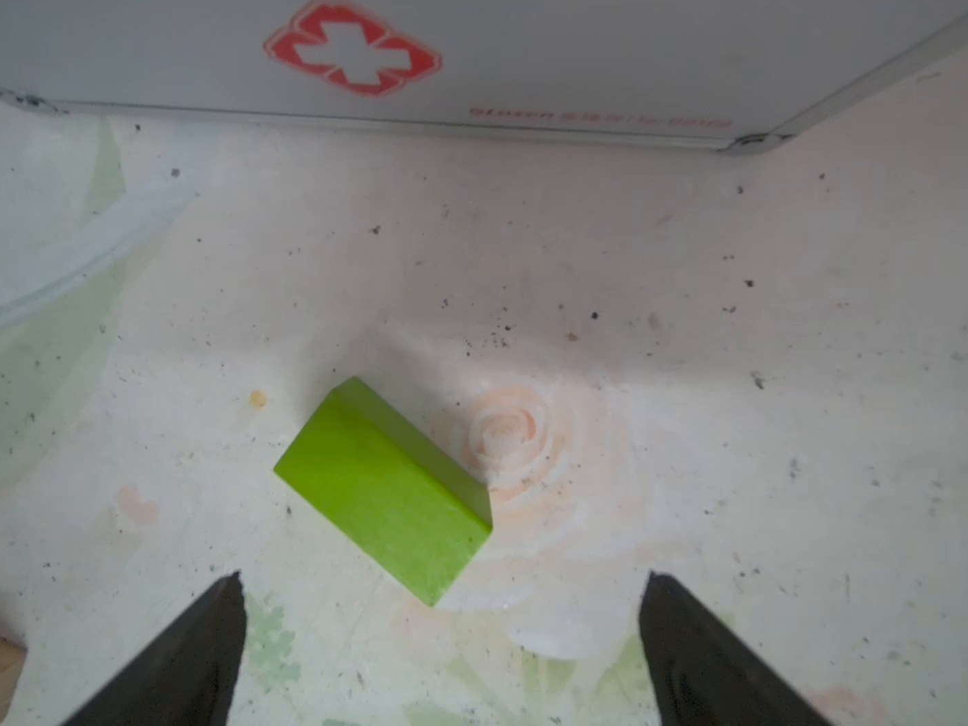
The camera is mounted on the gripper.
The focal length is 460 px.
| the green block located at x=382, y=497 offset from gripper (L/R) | 1.7 cm to the left |
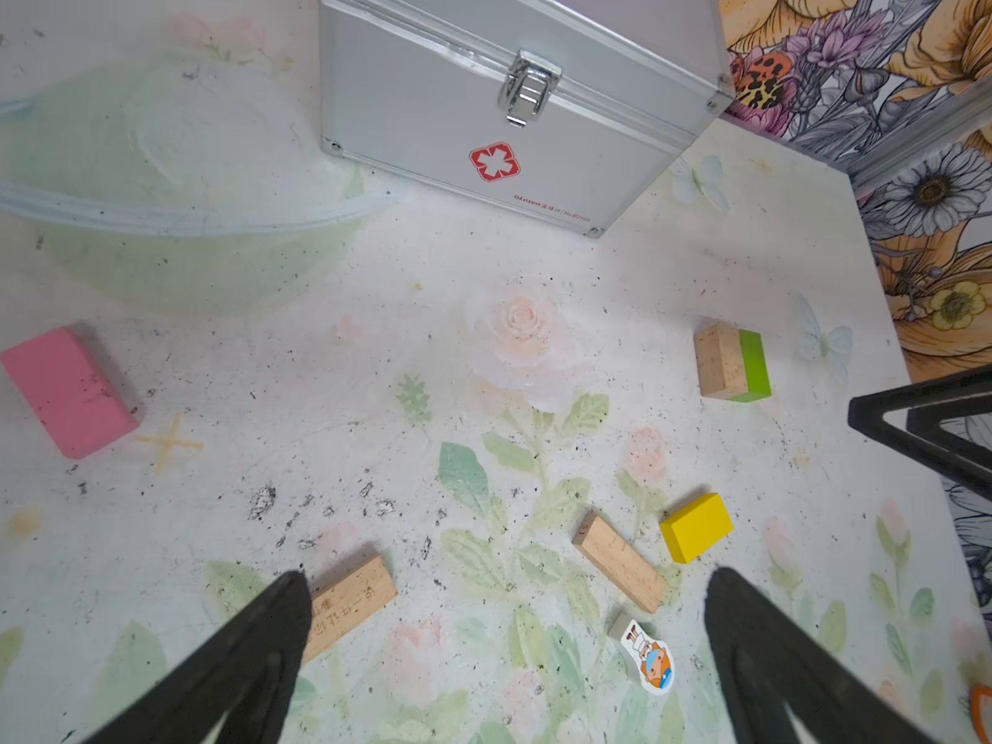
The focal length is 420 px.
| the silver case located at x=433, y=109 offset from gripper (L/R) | 4.9 cm to the left |
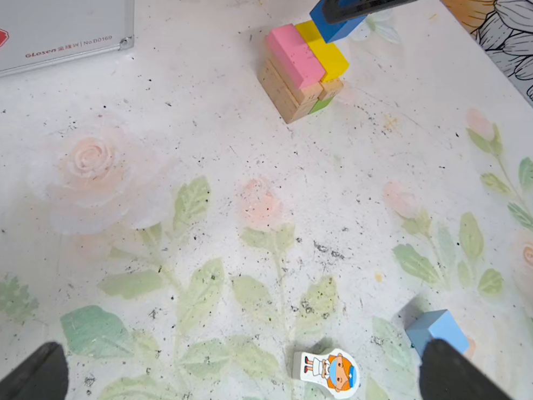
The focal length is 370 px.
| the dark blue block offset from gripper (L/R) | 7.9 cm to the right |
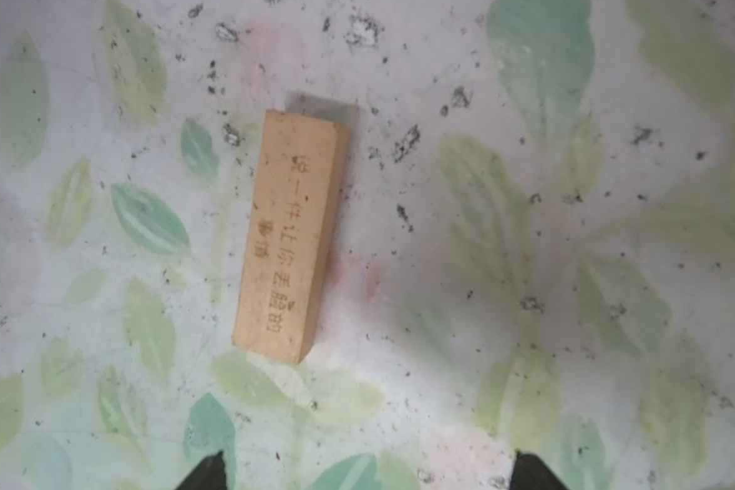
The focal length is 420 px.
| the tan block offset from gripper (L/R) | 2.3 cm to the left |
